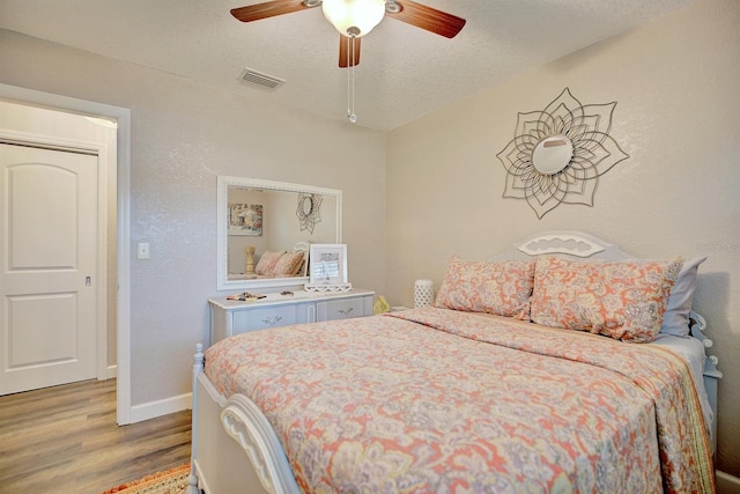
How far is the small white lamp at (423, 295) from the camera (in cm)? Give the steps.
Opposite edges: (423, 279), (423, 307)
Physical span ≈ 24.6 cm
Apparent span = 307 - 279 = 28 px
Focal length ≈ 330 px
Distance from the camera = focal length * physical span / apparent span = 330 * 24.6 / 28 = 289.9 cm
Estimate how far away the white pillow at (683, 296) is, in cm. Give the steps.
Opposite edges: (691, 259), (673, 336)
Physical span ≈ 37.3 cm
Apparent span = sqrt((691 - 673)^2 + (336 - 259)^2) = 79 px
Distance from the camera = focal length * physical span / apparent span = 330 * 37.3 / 79 = 155.8 cm
